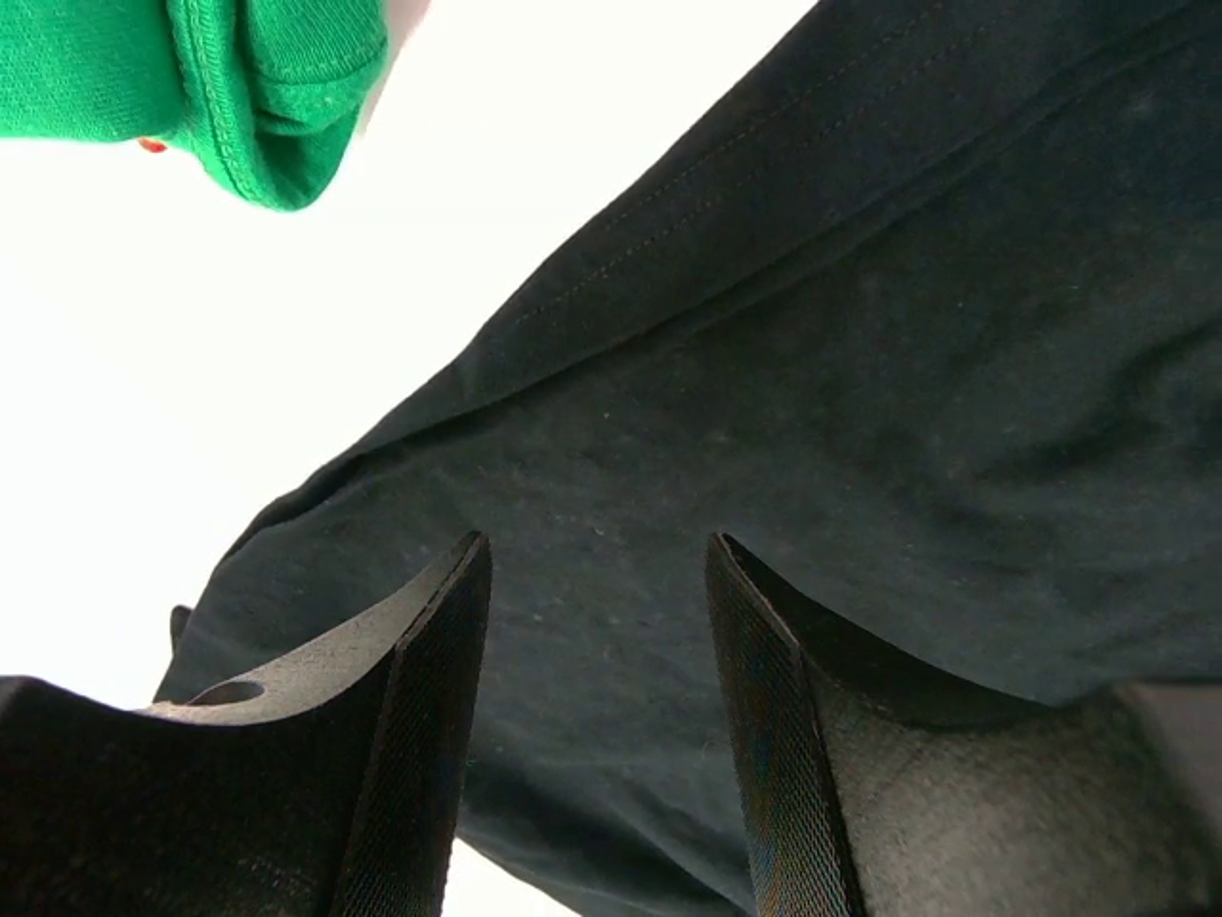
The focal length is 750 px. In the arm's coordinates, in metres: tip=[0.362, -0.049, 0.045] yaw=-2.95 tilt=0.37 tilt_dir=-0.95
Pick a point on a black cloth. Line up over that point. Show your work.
Black cloth: pixel (888, 335)
Where the gripper would land: (622, 456)
Gap right in the picture ≈ 0.056 m
Gap up in the picture ≈ 0.036 m
Picture right, in the arm's axes = (cos(yaw), sin(yaw)) = (cos(-2.95), sin(-2.95)) = (-0.982, -0.190)
Picture up, in the arm's axes = (-sin(yaw), cos(yaw)) = (0.190, -0.982)
Move = gap right · picture right + gap up · picture up = 0.056 · (-0.982, -0.190) + 0.036 · (0.190, -0.982) = (-0.048, -0.046) m
New position = tip + move = (0.362, -0.049) + (-0.048, -0.046) = (0.314, -0.095) m
Length of the move = √((-0.048)² + (-0.046)²) = 0.066 m
Lined up to begin with (within 0.02 m)? 0.066 ≥ 0.02, so no
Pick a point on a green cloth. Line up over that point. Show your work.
Green cloth: pixel (252, 85)
Where the gripper would land: (622, 456)
Gap right in the picture ≈ -0.056 m
Gap up in the picture ≈ 0.083 m
Picture right, in the arm's axes = (cos(yaw), sin(yaw)) = (cos(-2.95), sin(-2.95)) = (-0.982, -0.190)
Picture up, in the arm's axes = (-sin(yaw), cos(yaw)) = (0.190, -0.982)
Move = gap right · picture right + gap up · picture up = -0.056 · (-0.982, -0.190) + 0.083 · (0.190, -0.982) = (0.071, -0.071) m
New position = tip + move = (0.362, -0.049) + (0.071, -0.071) = (0.433, -0.120) m
Length of the move = √(0.071² + (-0.071)²) = 0.100 m
Lined up to begin with (within 0.02 m)? 0.100 ≥ 0.02, so no
